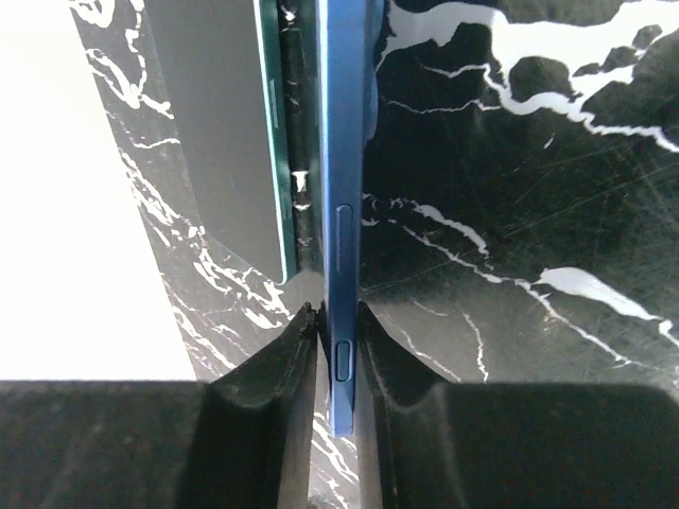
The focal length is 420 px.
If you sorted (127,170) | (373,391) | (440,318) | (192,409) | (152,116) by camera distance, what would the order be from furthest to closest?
(127,170), (152,116), (440,318), (373,391), (192,409)

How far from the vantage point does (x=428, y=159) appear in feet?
0.396

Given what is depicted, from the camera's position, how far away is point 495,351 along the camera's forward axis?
140mm

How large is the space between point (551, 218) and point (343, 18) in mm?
72

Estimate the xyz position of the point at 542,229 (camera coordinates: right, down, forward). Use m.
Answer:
(0.053, -0.008, 0.108)

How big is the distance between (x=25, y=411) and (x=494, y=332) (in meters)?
0.129

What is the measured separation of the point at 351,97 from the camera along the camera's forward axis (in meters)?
0.073

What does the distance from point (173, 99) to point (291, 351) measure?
0.143 m

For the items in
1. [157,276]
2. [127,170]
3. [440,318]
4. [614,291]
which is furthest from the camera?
[157,276]

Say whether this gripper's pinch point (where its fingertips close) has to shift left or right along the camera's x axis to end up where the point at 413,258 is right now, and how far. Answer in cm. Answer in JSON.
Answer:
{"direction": "right", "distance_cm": 2.7}

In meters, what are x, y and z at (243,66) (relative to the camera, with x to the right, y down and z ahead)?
(-0.033, -0.066, 0.142)

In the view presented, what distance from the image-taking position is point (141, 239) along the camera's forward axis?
0.333 metres

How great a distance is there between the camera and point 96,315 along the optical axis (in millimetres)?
336

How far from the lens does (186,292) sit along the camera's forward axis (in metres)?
0.332

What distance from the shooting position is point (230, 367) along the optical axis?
1.160 ft

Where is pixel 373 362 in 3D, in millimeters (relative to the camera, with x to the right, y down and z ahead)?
(7, 23, 91)

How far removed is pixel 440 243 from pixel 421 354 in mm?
56

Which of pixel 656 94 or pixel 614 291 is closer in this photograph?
pixel 656 94

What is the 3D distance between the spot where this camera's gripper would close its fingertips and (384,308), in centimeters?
2.8

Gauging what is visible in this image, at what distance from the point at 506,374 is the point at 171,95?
0.180 meters

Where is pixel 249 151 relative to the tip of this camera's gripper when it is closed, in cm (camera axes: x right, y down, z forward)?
(-3.4, -6.3, 1.6)

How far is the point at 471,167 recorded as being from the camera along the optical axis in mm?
113

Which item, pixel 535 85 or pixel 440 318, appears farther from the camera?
pixel 440 318

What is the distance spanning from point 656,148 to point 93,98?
0.954 ft

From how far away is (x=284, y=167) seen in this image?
0.531ft

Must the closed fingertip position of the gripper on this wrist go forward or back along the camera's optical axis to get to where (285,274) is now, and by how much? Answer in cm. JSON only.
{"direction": "forward", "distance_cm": 4.6}
